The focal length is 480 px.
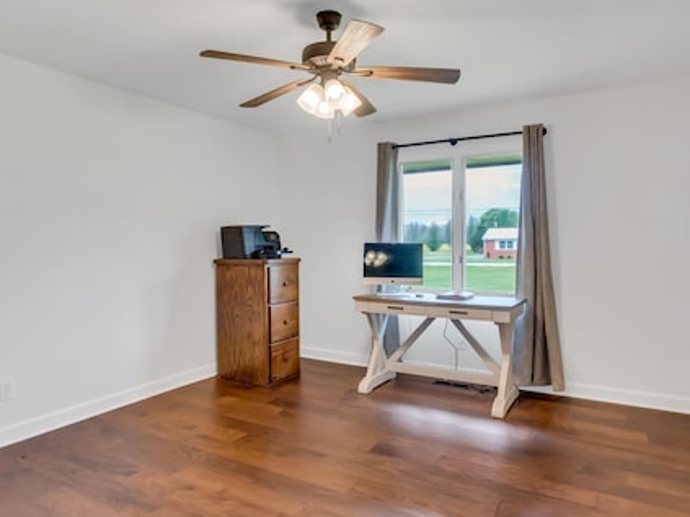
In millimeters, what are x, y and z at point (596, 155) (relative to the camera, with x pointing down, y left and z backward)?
(-774, -1888, -3644)

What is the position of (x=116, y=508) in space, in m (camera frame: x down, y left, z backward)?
(1.14, 1.04, -2.21)

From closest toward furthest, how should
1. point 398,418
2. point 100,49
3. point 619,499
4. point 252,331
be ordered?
1. point 619,499
2. point 100,49
3. point 398,418
4. point 252,331

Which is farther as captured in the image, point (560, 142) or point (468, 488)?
point (560, 142)

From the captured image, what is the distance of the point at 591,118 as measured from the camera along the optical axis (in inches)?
143

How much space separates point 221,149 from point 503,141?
2.49 metres

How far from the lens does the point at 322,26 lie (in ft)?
7.69

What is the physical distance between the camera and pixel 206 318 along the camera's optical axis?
4304mm

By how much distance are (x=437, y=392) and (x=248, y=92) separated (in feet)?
9.04

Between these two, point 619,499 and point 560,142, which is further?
point 560,142

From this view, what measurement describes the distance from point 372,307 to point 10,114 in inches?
110

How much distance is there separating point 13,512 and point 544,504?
2.40 meters

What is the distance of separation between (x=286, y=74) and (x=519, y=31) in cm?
146

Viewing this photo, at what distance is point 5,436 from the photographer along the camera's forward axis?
286cm

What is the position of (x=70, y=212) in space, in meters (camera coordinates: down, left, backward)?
(-0.31, 1.85, -3.22)

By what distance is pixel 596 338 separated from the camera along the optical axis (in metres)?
3.68

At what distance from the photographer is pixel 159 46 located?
2.71 meters

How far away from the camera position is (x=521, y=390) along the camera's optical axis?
12.9ft

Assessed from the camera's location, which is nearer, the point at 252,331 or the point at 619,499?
the point at 619,499

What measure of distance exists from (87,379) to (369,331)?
2420 millimetres

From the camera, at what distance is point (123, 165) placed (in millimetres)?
3565

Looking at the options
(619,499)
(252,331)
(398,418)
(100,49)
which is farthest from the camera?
(252,331)

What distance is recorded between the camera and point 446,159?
168 inches
